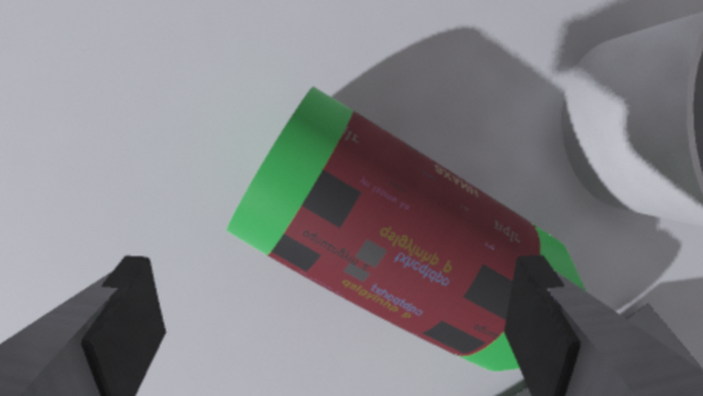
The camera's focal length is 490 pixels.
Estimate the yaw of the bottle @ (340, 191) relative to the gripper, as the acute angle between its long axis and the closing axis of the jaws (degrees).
32°.
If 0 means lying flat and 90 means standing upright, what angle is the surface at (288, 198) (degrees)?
10°.
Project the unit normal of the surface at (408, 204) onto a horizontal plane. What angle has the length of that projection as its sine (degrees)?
23°.
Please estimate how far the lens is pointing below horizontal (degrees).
81°.
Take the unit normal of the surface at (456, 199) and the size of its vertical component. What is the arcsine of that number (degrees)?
45°.
